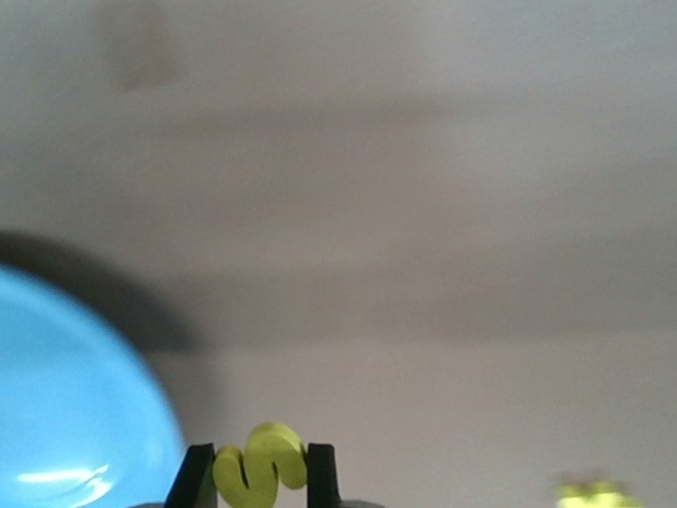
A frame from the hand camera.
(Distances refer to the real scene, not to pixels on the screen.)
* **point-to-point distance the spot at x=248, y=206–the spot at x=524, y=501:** 20.1 cm
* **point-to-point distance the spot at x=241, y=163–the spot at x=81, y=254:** 8.0 cm
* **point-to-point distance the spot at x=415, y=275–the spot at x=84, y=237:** 13.6 cm
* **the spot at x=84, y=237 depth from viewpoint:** 22.8 cm
